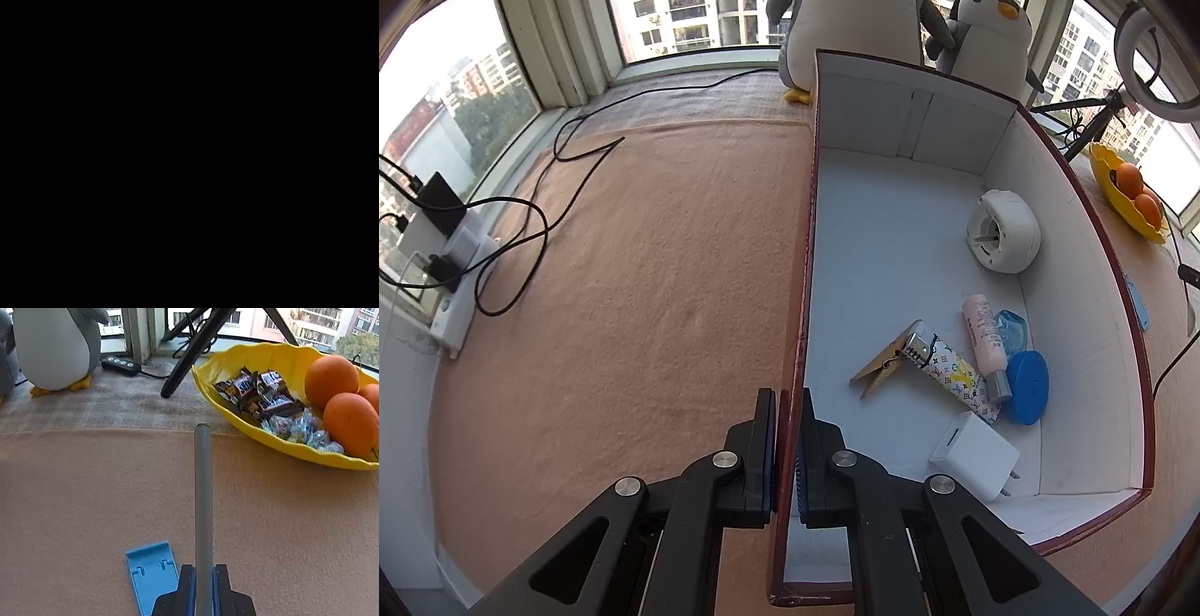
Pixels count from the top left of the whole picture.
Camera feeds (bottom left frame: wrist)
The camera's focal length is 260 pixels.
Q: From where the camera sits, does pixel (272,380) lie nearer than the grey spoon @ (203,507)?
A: no
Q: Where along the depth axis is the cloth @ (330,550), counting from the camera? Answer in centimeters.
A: 19.9 centimeters
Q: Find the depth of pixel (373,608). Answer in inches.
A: 6.3 inches
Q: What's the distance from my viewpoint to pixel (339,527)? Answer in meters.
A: 0.213 meters
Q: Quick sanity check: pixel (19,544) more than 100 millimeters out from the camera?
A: yes
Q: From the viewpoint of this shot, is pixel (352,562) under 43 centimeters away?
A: yes
